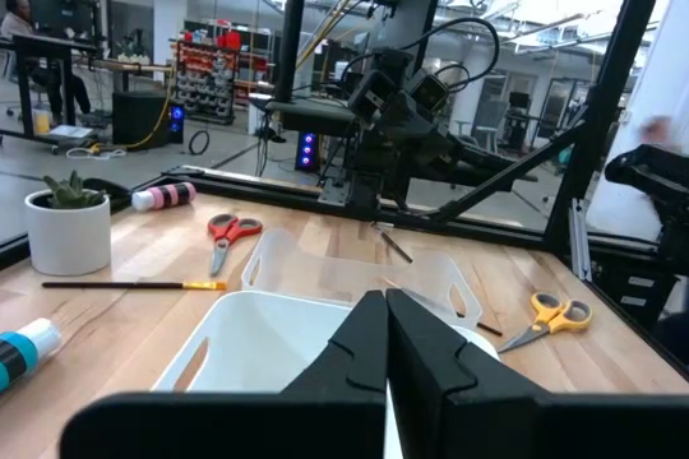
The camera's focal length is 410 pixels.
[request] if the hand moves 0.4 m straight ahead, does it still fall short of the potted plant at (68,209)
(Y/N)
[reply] N
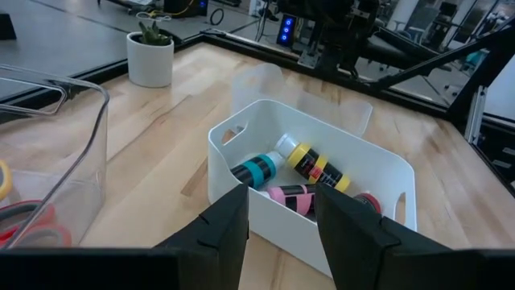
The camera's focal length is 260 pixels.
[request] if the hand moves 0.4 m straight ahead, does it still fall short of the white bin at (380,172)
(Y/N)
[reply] N
